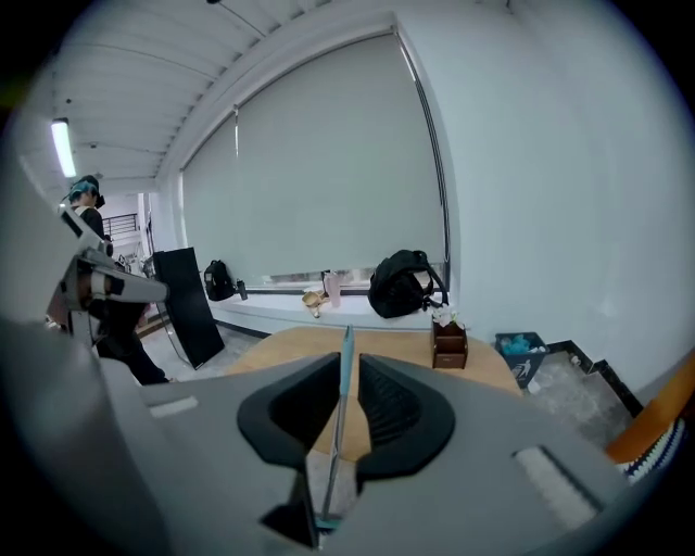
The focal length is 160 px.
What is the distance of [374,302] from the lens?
3.015ft

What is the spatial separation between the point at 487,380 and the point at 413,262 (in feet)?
2.065

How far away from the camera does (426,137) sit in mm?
792

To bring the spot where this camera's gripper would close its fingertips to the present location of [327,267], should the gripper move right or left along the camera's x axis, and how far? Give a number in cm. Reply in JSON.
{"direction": "left", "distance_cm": 17.6}

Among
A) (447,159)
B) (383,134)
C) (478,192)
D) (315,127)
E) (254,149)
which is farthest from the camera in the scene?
(254,149)

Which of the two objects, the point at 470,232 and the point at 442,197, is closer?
the point at 470,232

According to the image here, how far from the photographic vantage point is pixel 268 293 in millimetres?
1685

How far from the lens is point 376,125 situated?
0.856 m

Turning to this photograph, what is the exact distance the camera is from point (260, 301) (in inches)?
59.73

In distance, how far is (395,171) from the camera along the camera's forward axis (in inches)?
36.06

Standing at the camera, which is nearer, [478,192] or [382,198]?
[478,192]

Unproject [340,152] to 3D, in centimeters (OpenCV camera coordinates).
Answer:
(-7.4, -84.9, 98.2)

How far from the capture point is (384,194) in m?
0.980

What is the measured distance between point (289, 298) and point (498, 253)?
5.213ft

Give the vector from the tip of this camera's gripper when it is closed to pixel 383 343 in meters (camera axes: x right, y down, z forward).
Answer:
(0.135, 0.215, 0.501)

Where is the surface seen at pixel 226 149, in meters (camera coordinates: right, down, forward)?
(-1.388, -1.404, 1.295)

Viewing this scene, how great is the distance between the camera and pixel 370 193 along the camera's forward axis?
1006mm

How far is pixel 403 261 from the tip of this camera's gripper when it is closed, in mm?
816

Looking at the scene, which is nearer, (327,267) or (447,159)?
(447,159)

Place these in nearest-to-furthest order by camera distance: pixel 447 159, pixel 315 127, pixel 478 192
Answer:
pixel 478 192, pixel 447 159, pixel 315 127

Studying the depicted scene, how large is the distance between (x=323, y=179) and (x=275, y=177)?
0.473 m

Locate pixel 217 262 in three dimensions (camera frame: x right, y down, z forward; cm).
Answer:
(-168.4, -16.3, 174.1)

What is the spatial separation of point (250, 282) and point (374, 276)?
4.689ft

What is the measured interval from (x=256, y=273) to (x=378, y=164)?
1.477 m

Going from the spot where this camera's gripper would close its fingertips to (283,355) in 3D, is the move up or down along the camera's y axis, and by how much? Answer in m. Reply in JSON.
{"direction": "down", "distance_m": 0.276}

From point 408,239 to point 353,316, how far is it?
0.609m

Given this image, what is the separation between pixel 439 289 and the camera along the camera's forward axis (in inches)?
41.79
